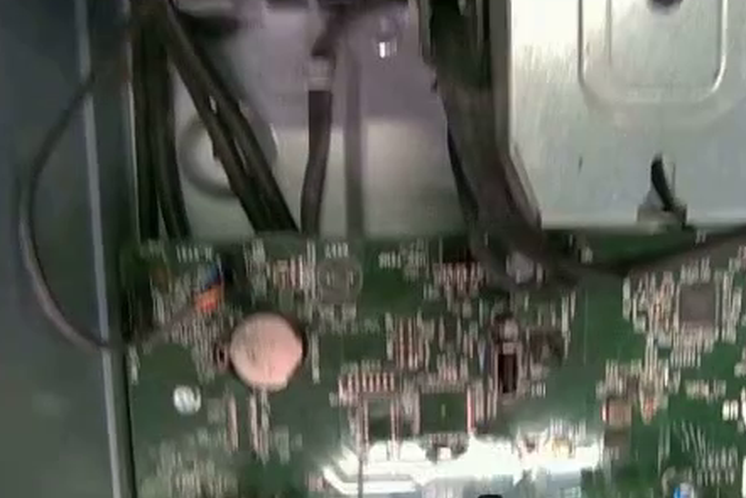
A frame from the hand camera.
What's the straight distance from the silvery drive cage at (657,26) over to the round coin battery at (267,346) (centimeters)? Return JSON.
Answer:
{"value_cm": 12.7}
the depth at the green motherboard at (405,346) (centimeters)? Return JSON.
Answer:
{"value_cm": 19.0}
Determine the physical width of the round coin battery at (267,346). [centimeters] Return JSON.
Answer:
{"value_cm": 2.1}
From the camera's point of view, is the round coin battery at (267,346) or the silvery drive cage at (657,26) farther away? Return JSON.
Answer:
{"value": "round coin battery"}
